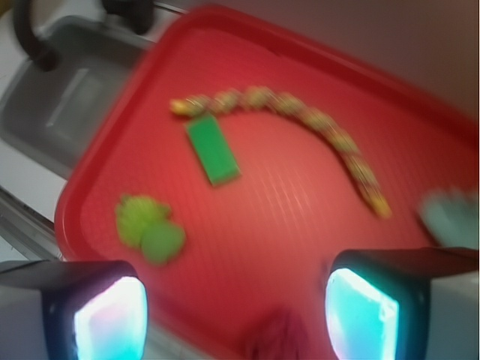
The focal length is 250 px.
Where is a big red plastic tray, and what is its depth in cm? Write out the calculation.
Pixel: (267, 232)
Edges: (179, 335), (349, 58)
Size in the image = sqrt((349 - 179)**2 + (335 - 58)**2) = 325 px
Actual size ~ 30.5 cm
Depth = focal length * actual size / size in the image = 250 * 30.5 / 325 = 23.5 cm
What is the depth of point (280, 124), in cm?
24.4
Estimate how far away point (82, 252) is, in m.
0.224
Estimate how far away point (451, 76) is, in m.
0.247
